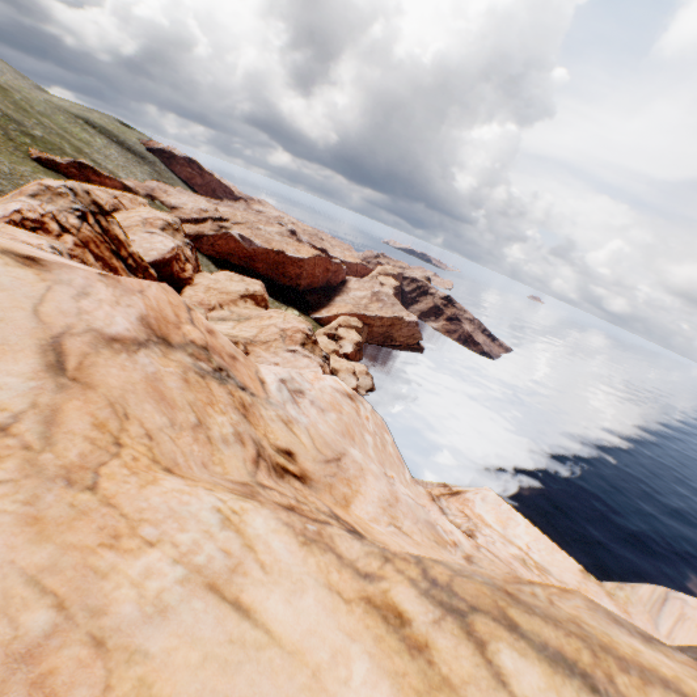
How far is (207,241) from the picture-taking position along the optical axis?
72974mm

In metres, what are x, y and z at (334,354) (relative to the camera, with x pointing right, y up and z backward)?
(-2.19, -0.96, -66.15)

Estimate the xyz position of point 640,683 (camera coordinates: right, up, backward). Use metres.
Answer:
(3.48, -4.00, -5.05)

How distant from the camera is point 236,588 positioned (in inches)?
190

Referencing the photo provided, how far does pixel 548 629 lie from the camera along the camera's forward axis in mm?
5573

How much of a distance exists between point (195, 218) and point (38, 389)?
81.1 m

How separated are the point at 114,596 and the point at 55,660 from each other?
69cm

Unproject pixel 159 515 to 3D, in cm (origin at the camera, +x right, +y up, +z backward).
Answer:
(-235, -207, -523)

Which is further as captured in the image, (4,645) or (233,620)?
(233,620)

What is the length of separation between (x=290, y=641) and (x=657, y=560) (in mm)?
67179

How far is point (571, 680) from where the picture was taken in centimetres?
493

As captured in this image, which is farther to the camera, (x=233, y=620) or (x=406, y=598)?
(x=406, y=598)

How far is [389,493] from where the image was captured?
11.2 m

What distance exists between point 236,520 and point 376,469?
6.79 meters

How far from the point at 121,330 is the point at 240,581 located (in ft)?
16.4

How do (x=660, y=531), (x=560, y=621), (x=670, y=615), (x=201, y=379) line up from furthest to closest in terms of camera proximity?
(x=660, y=531), (x=670, y=615), (x=201, y=379), (x=560, y=621)

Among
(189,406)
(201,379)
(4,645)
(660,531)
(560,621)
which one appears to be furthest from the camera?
(660,531)

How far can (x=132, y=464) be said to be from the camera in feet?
19.1

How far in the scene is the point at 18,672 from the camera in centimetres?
325

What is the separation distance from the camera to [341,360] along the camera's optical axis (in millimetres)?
63531

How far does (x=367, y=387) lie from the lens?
213 feet

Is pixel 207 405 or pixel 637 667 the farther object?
pixel 207 405

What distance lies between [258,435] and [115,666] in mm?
5420
